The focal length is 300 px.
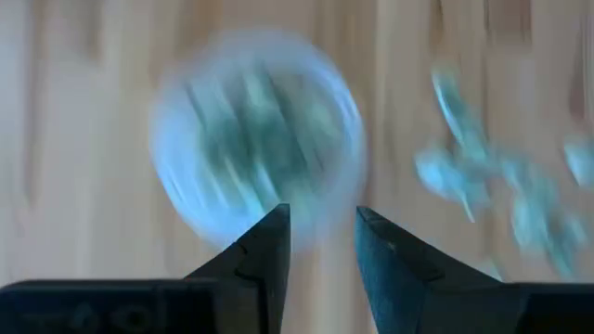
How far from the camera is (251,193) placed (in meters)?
0.163

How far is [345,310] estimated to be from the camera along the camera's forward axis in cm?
23.2

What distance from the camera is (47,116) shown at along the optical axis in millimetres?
232

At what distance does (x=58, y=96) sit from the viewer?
23.3 centimetres

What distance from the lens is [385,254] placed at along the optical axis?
7.9 cm

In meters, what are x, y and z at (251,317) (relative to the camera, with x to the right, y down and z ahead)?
(-0.009, 0.028, 0.056)

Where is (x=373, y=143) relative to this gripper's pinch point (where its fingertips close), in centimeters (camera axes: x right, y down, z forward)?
(4.9, -4.0, 13.1)

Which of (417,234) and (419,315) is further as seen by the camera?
(417,234)

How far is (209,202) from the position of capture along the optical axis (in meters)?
0.159

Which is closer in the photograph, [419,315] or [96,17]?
[419,315]

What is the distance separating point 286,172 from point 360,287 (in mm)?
125

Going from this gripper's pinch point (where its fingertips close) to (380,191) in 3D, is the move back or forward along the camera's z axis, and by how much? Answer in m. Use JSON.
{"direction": "forward", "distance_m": 0.129}

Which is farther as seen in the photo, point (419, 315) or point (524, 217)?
point (524, 217)

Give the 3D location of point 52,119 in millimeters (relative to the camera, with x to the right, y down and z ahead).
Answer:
(-192, -39, 232)

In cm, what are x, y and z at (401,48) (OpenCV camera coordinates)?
(8.4, -10.0, 24.6)

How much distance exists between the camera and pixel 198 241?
0.757ft

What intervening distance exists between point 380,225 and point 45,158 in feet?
0.863

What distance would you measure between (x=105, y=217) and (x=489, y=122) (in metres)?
0.315

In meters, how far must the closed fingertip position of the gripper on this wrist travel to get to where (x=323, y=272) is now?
0.138

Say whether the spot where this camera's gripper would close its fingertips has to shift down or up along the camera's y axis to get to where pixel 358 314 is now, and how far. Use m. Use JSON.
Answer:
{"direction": "down", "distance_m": 0.093}

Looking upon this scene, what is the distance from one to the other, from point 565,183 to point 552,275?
0.075 m

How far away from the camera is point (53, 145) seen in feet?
0.756

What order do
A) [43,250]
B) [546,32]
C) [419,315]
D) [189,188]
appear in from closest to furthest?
[419,315] < [189,188] < [43,250] < [546,32]

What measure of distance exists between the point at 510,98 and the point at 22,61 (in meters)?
0.392

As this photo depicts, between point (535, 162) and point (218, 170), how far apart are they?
0.250m

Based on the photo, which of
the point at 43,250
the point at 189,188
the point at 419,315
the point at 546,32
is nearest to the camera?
the point at 419,315

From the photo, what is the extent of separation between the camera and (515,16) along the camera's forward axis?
25.1 centimetres
